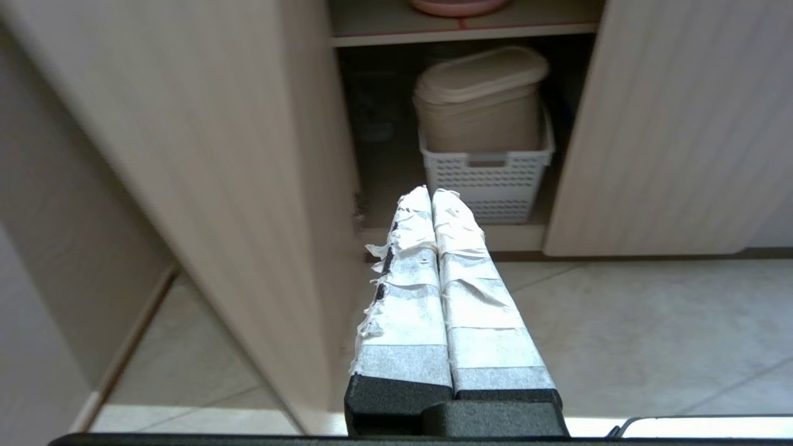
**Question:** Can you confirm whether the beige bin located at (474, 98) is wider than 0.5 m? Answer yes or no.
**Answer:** no

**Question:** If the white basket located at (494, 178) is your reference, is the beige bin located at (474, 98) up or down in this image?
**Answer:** up

